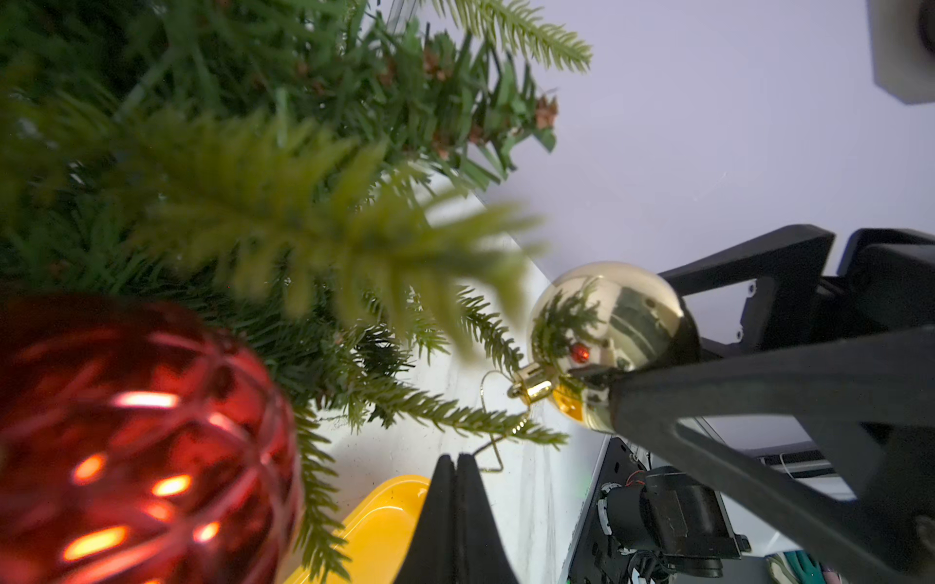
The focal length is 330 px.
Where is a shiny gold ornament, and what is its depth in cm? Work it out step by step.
Position in the image: (611, 317)
Edges: (581, 423), (640, 268)
Apparent span = √((640 − 581)² + (423 − 268)²) = 166 px
Physical span ≈ 5.6 cm
Distance from the camera = focal length × physical span ÷ apparent span = 330 × 5.6 ÷ 166 = 11.1 cm
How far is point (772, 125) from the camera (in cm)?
39.9
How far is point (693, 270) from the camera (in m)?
0.136
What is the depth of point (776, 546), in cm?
29.1
